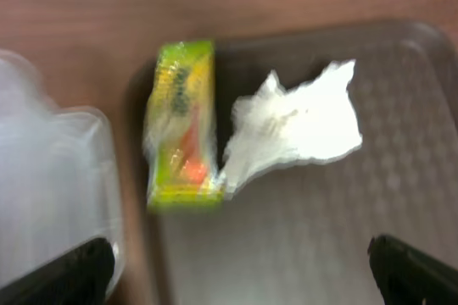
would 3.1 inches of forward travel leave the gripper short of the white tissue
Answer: yes
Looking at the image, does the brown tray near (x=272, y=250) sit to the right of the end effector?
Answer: yes
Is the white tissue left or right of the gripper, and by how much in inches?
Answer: Should be 1.6 inches right.
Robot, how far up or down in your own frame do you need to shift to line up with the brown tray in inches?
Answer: 3.4 inches down in the tool frame.
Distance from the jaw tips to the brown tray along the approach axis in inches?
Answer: 3.3 inches ahead.
